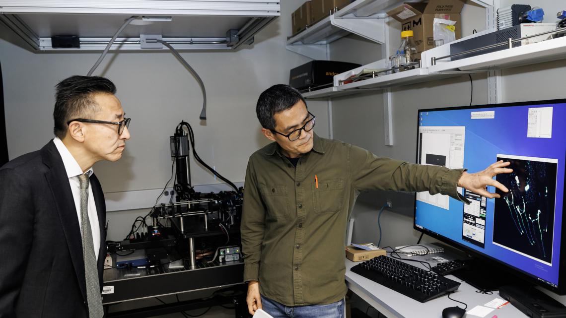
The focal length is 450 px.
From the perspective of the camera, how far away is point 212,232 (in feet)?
7.22

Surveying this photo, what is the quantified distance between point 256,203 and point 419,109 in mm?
859

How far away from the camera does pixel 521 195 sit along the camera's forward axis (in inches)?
54.6

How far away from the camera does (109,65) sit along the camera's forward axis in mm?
2889

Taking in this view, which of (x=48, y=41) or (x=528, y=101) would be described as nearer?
(x=528, y=101)

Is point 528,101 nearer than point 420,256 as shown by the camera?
Yes

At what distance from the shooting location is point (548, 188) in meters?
1.29

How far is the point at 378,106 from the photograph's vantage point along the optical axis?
2.60 meters

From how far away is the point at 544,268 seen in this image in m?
1.31

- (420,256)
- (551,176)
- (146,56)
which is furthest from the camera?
(146,56)

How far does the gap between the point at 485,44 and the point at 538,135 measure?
33cm

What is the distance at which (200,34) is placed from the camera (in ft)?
9.46

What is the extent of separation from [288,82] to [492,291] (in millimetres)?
2099

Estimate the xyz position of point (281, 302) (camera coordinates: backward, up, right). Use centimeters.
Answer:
(-164, -52, 0)

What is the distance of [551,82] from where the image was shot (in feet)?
4.86

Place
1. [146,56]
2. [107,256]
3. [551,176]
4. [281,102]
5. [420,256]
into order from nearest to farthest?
[551,176]
[281,102]
[420,256]
[107,256]
[146,56]

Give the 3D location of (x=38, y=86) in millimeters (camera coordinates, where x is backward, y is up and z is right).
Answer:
(-2770, 447, -1495)

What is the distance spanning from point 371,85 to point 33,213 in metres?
1.57

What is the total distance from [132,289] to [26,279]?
3.12 ft

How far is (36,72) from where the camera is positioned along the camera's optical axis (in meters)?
2.76

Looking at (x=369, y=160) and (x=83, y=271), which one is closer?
(x=83, y=271)

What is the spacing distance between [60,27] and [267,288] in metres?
1.83

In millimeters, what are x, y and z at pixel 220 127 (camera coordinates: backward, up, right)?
(-3105, 218, -428)
